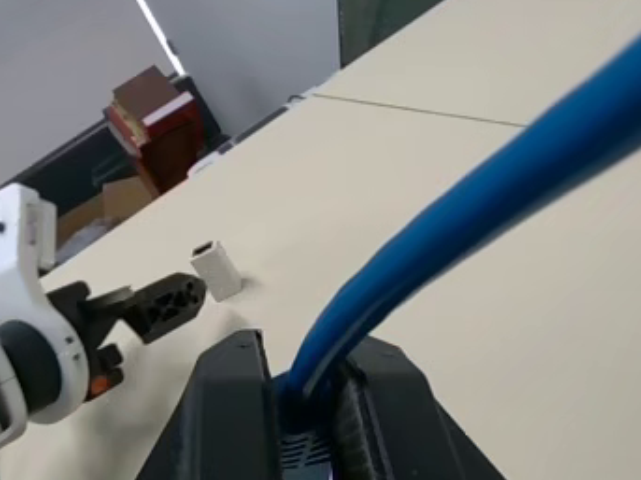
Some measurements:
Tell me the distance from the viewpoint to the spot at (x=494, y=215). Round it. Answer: 6 centimeters
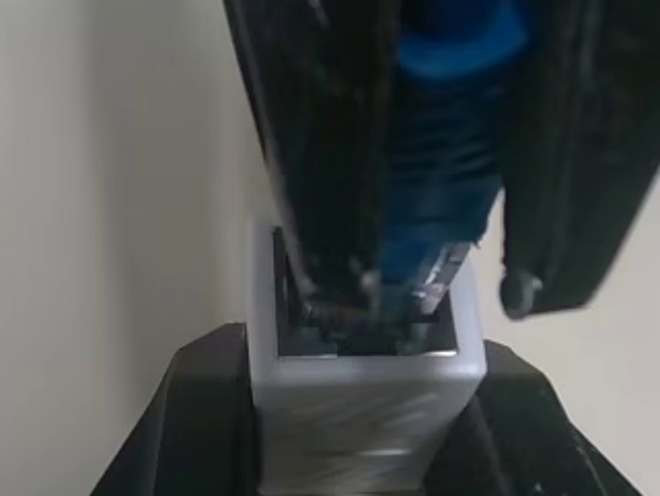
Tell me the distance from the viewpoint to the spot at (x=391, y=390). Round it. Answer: 7 centimeters
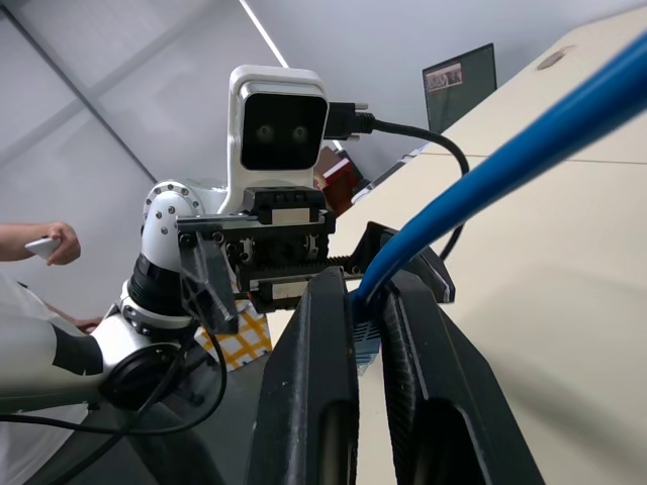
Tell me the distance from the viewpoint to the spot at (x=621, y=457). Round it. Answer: 19 centimeters
